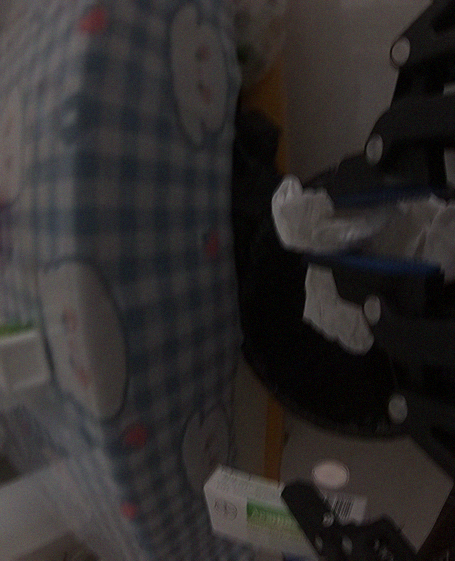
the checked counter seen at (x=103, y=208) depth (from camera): 16 cm
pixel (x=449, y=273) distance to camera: 10 cm
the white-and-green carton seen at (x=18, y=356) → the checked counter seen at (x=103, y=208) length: 12 cm
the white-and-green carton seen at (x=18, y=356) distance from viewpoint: 17 cm
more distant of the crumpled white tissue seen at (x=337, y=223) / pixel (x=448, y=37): the crumpled white tissue seen at (x=337, y=223)
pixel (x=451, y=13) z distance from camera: 4 cm
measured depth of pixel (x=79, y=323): 16 cm
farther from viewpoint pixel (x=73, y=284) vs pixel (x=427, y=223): pixel (x=73, y=284)
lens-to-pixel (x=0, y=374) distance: 17 cm
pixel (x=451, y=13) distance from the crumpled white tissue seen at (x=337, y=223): 8 cm
